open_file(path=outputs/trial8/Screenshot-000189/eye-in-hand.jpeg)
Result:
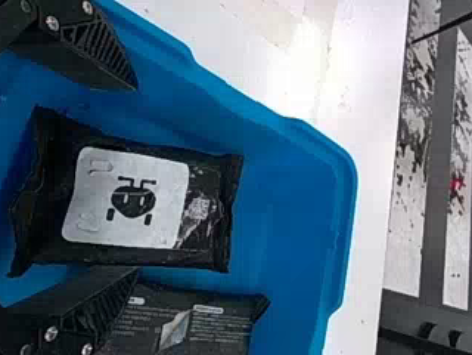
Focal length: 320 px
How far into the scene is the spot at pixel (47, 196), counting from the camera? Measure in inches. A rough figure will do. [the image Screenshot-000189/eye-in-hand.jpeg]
7 inches

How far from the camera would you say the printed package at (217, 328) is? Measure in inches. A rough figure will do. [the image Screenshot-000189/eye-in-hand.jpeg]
9 inches

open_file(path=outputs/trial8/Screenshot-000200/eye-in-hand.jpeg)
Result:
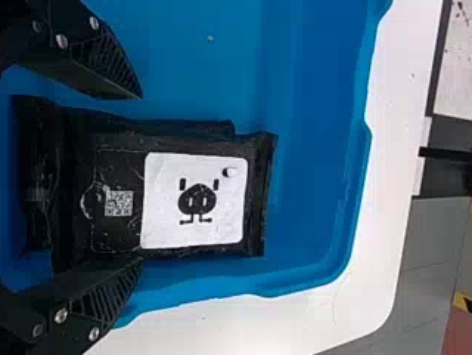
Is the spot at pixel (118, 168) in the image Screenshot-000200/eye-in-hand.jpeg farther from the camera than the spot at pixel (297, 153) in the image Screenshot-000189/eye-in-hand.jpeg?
No

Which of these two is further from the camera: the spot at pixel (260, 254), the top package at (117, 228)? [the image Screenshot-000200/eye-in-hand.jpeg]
The spot at pixel (260, 254)

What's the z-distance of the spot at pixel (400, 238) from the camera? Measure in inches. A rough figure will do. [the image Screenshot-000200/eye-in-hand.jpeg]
15 inches

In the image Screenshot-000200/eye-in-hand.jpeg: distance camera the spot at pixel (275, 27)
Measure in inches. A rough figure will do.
10 inches

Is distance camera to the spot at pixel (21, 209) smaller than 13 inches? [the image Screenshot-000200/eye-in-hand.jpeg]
Yes

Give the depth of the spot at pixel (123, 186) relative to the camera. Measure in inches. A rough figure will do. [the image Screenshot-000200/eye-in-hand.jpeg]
7 inches

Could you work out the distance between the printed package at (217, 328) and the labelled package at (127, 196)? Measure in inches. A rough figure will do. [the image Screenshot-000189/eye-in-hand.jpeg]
4 inches

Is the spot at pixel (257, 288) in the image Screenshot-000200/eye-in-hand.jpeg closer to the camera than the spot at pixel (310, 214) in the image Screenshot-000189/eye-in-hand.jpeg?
Yes

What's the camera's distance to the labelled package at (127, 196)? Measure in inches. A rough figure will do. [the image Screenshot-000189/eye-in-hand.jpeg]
8 inches

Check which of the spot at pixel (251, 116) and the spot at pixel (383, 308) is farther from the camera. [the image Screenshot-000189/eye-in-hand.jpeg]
The spot at pixel (383, 308)

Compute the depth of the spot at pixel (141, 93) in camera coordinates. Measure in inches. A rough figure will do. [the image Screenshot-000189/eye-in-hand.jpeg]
8 inches

